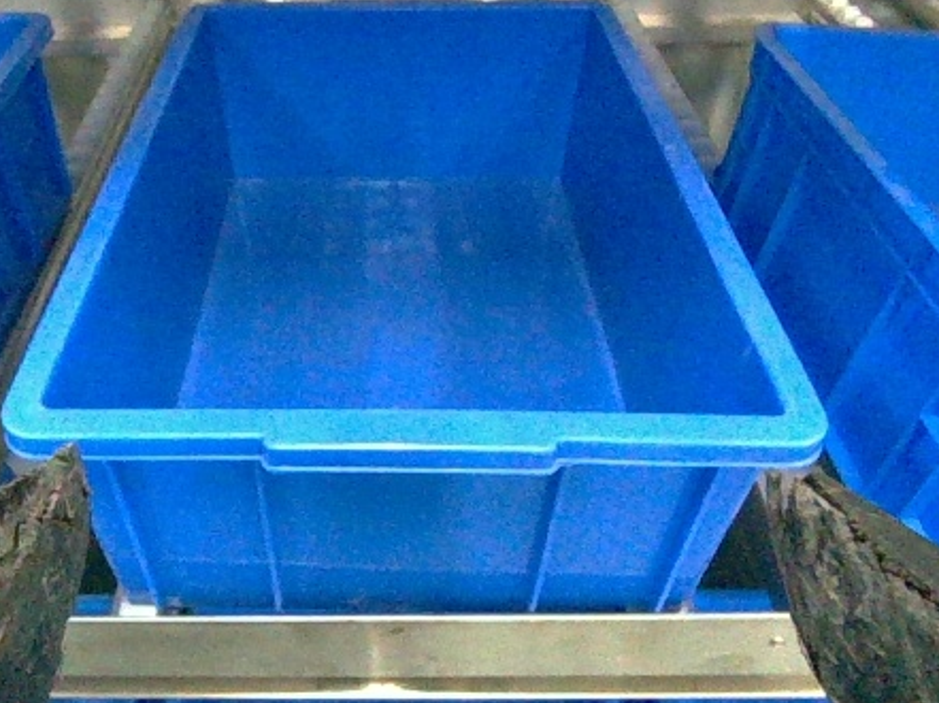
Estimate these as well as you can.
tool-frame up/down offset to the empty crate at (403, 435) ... down by 14.9cm
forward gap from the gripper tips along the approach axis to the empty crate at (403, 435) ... 19.6cm
